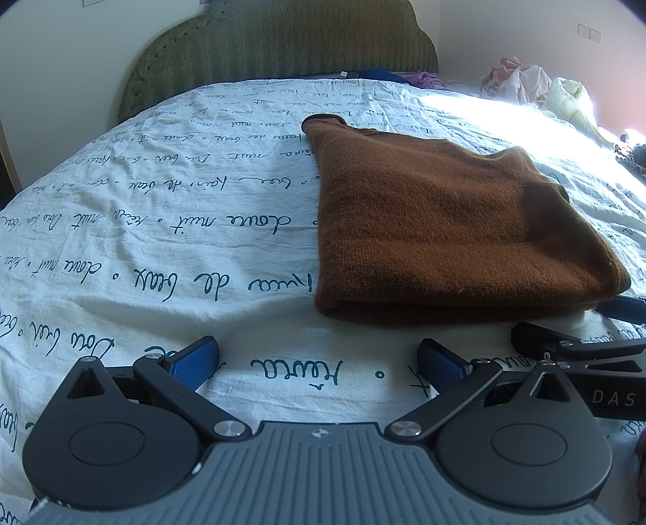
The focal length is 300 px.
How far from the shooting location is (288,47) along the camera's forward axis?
1.034 m

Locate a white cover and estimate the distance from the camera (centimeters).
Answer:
(162,242), 20.0 centimeters

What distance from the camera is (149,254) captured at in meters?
0.187

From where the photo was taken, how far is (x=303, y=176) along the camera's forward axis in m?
0.274

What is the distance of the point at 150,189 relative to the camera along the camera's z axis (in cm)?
26.5

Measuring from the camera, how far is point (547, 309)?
142mm

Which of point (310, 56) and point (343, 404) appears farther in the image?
point (310, 56)

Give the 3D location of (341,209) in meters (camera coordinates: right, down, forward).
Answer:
(0.013, -0.034, 0.164)

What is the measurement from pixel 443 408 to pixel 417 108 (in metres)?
0.596

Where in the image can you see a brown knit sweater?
(444,226)

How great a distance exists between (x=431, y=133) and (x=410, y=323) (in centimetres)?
37.3

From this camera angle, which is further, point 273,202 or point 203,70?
point 203,70

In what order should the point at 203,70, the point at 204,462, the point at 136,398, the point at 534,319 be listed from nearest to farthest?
the point at 204,462
the point at 136,398
the point at 534,319
the point at 203,70

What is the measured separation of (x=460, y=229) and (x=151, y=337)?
187mm

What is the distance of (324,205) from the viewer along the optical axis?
17.6 centimetres

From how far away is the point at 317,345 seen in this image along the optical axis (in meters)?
0.143

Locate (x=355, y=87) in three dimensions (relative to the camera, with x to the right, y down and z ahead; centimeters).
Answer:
(8.4, -41.0, 58.0)

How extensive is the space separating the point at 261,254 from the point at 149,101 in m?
1.002

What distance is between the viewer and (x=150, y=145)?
0.345 meters
